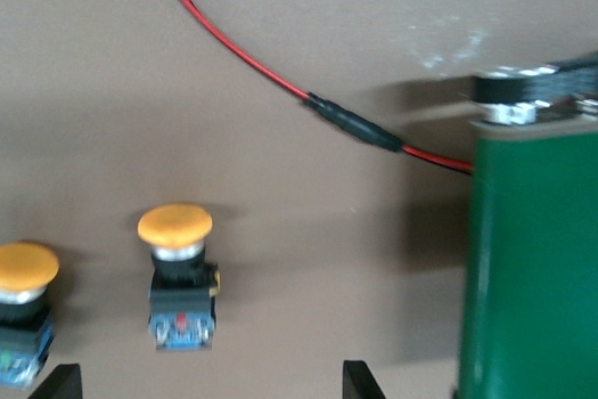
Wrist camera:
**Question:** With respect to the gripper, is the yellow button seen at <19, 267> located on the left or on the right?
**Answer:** left

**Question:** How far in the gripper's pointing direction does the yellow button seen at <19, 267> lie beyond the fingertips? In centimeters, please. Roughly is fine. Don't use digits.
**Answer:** seven centimetres

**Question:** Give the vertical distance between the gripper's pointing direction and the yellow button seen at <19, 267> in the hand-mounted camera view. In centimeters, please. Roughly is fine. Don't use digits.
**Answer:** up two centimetres

